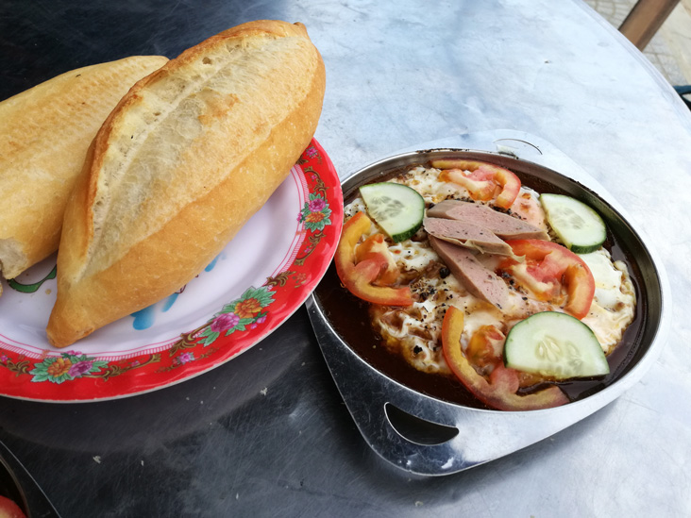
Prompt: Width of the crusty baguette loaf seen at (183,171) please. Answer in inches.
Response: Somewhere near 3.2 in.

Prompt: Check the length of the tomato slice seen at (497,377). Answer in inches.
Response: Roughly 2.3 in at its longest.

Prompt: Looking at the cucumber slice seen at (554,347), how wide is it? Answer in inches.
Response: It measures about 1.2 in.

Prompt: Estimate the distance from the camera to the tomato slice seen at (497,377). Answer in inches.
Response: Somewhere near 12.3 in.

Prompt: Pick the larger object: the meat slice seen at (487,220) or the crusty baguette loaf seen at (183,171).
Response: The crusty baguette loaf, by longest dimension.

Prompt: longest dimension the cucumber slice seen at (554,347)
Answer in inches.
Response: I'd guess 1.9 in.

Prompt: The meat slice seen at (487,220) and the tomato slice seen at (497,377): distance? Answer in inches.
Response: My estimate is 3.6 in.

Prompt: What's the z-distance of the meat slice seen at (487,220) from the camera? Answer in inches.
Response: The depth is 14.3 in.

